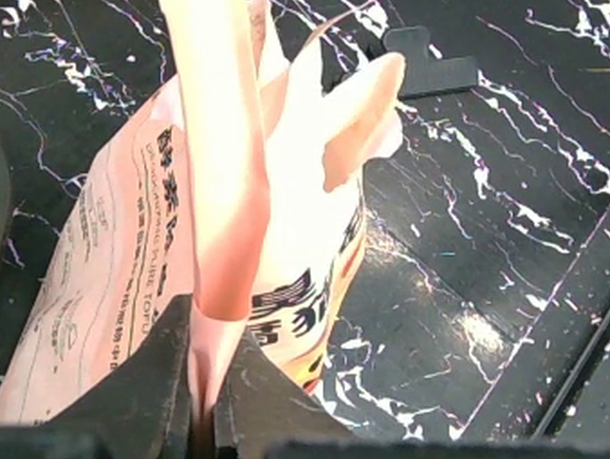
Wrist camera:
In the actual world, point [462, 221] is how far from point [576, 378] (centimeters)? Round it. 12 cm
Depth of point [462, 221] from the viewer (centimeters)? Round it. 45 cm
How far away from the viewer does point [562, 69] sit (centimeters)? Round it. 52 cm
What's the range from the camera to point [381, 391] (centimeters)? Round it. 40 cm
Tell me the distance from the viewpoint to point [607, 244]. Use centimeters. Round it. 48 cm
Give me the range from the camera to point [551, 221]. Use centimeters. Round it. 47 cm
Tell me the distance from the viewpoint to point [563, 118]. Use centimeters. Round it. 50 cm
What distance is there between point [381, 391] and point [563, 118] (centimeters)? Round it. 24 cm
